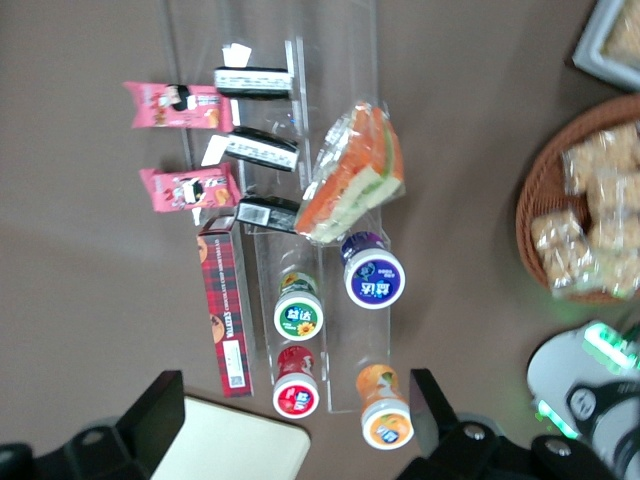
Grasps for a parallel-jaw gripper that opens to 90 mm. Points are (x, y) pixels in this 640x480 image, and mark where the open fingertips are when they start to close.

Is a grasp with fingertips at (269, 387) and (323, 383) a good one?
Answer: Yes

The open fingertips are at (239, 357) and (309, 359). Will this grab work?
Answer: No

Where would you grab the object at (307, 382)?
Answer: [[266, 382], [325, 384]]

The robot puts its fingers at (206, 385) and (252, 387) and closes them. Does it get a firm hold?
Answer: No

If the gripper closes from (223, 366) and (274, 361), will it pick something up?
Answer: No

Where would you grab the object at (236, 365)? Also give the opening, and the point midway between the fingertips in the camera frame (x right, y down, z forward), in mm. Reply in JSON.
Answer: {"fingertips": [[205, 310], [258, 307]], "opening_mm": 72, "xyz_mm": [-124, 92, 519]}

